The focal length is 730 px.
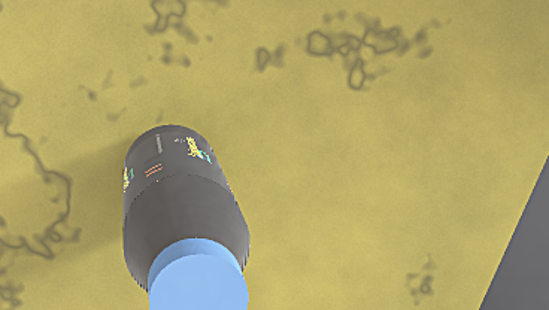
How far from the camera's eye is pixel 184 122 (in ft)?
1.13

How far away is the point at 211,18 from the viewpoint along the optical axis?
0.34m

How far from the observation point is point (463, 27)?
360mm

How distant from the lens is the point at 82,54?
1.073ft

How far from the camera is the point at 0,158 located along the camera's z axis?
1.086 ft

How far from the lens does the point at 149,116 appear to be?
0.34 metres

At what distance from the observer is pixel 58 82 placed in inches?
12.91
